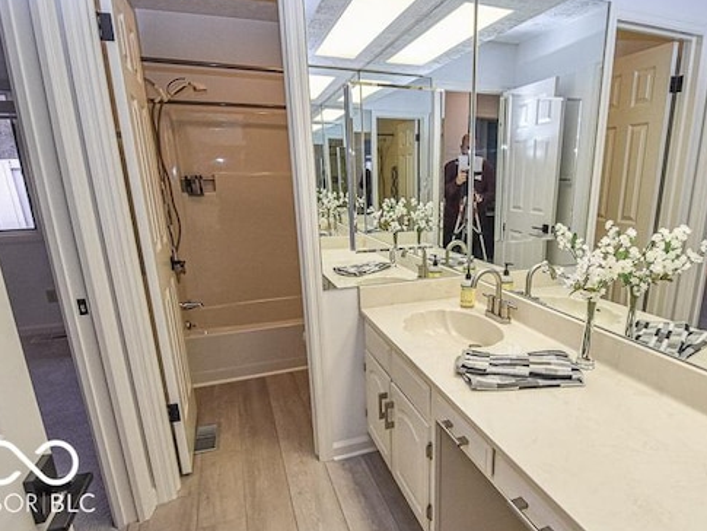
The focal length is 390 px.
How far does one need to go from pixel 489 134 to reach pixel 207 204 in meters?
2.09

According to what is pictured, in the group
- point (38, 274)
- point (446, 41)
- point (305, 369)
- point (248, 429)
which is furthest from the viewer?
point (38, 274)

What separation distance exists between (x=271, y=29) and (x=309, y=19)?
1357 millimetres

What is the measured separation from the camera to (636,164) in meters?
1.15

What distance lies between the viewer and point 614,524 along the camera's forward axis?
0.66 metres

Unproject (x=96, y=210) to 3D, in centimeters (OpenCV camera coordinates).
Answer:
(-92, -20, 152)

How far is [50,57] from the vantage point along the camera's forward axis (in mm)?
1364

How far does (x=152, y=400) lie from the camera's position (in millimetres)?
1758

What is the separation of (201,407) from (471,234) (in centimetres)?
200

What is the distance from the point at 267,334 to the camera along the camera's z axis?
2.98 m

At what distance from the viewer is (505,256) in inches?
71.9

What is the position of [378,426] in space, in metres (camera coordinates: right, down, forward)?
(0.12, 0.75, 1.82)

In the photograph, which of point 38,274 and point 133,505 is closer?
point 133,505

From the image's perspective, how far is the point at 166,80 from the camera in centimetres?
274

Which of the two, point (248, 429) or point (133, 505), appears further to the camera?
point (248, 429)

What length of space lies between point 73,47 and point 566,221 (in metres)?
1.83

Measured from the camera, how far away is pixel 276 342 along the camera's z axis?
300cm

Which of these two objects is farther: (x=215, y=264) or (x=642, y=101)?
(x=215, y=264)

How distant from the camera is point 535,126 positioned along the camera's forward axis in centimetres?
165

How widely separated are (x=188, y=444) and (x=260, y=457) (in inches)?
14.0

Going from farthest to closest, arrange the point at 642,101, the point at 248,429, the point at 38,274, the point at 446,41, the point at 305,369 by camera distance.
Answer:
the point at 38,274 → the point at 305,369 → the point at 248,429 → the point at 446,41 → the point at 642,101

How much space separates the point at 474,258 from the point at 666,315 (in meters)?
0.97

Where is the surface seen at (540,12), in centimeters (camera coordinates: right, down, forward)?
(80, -108, 160)
